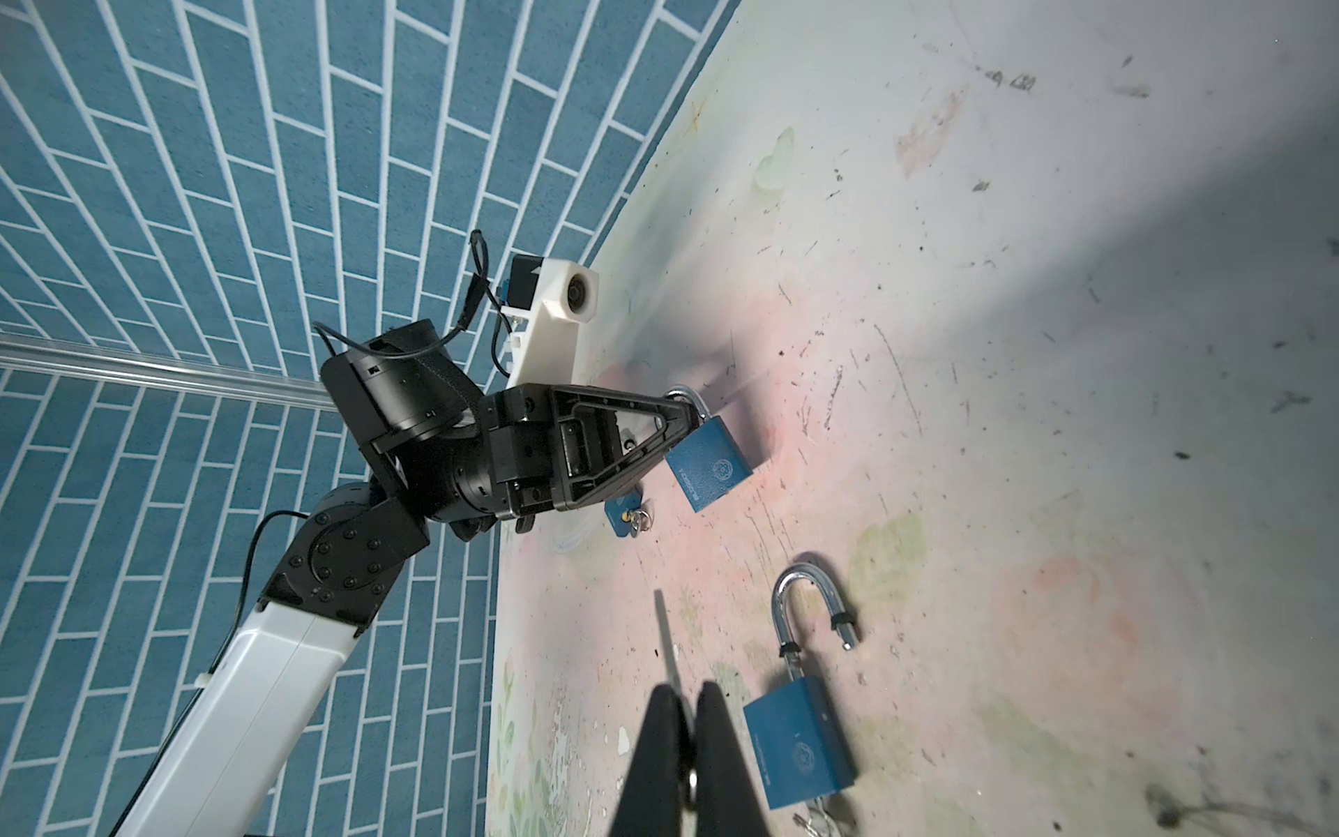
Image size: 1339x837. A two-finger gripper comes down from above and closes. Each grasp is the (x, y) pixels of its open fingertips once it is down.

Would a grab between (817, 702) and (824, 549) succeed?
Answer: No

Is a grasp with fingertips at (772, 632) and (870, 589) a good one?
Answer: Yes

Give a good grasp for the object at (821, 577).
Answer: [[761, 642], [884, 570]]

